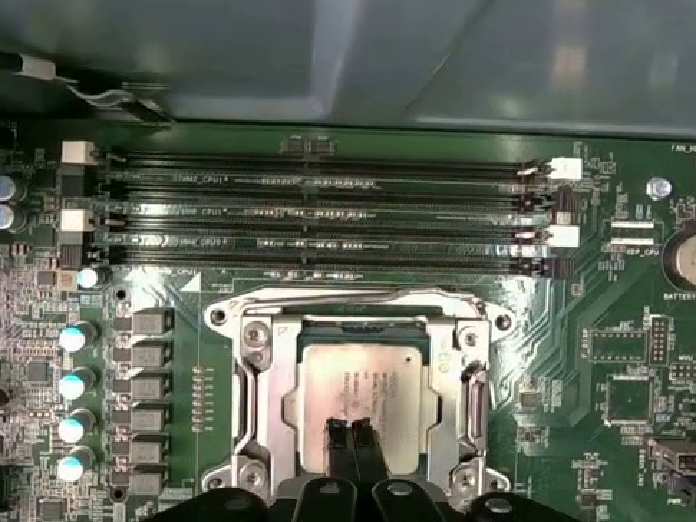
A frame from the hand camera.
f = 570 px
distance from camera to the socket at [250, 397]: 0.185 m
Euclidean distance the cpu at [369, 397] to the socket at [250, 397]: 0.039 m
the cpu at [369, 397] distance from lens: 0.185 m
